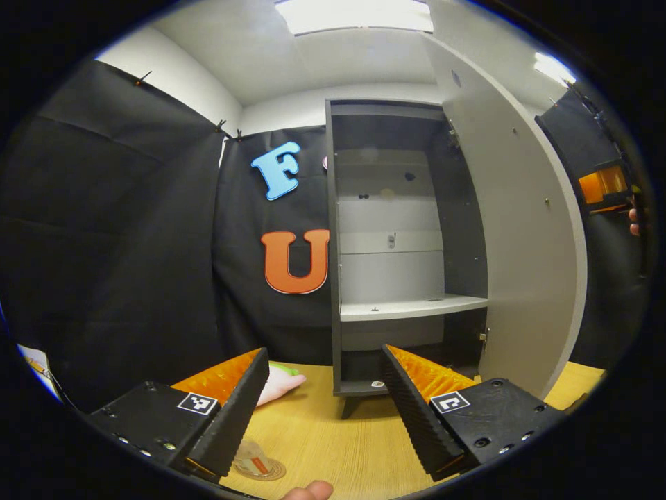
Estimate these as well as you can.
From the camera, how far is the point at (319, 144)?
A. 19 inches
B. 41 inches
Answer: B. 41 inches
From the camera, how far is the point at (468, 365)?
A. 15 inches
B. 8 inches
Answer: A. 15 inches
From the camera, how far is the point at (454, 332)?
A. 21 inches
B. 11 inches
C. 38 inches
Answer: A. 21 inches
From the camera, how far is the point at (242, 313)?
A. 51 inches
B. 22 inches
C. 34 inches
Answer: C. 34 inches
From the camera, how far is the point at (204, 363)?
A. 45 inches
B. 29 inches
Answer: B. 29 inches
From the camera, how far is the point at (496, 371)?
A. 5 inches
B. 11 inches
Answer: B. 11 inches
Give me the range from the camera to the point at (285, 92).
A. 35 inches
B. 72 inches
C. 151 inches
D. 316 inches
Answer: B. 72 inches
